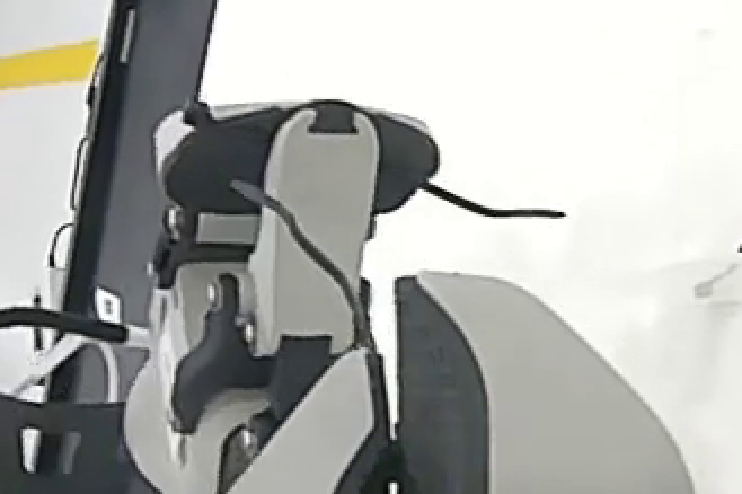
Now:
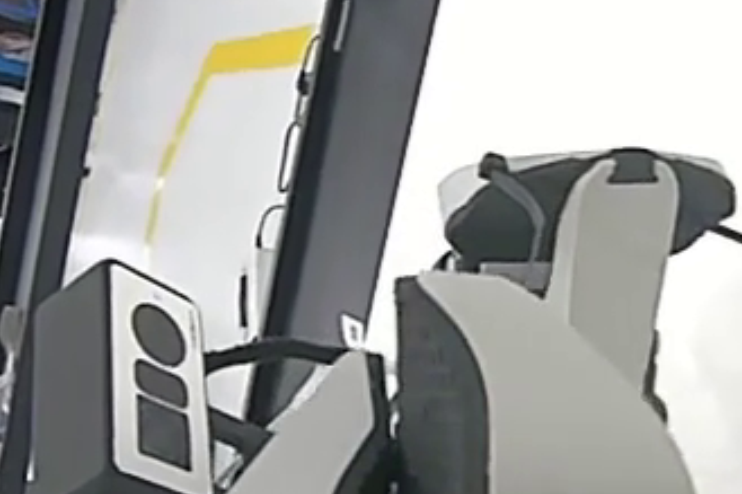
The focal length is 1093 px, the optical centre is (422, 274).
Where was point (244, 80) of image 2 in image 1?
[30, 95]
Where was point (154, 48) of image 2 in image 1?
out of view
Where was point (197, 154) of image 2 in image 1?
out of view
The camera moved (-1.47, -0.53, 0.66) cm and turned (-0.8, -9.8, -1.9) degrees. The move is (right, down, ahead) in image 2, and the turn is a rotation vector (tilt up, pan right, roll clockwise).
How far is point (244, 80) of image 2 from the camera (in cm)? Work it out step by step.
Match in image 1: (30, 95)
Lens distortion: small
Without the rotation = (30, 95) rotated by (0.8, 9.8, 1.9) degrees = (236, 78)
Shift in x = 236 − 244 = -8 px, too small to triangulate
Estimated depth ≈ 305.6 cm
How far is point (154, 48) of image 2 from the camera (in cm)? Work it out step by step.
Match in image 1: out of view, so can't triangulate
Estimated depth ≈ 397.8 cm
